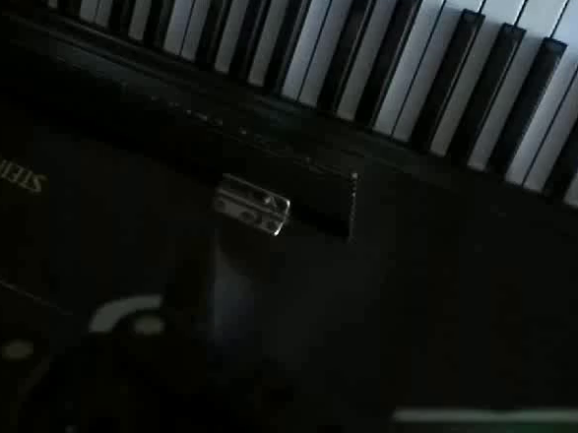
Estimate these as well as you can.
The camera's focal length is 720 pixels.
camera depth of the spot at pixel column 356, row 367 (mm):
371
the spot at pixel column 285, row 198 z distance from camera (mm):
416
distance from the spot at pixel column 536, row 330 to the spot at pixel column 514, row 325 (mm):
13
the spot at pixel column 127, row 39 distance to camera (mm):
526
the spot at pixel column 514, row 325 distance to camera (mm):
410
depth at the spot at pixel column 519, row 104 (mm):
477
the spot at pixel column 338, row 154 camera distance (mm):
482
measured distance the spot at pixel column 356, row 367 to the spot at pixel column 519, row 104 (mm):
218
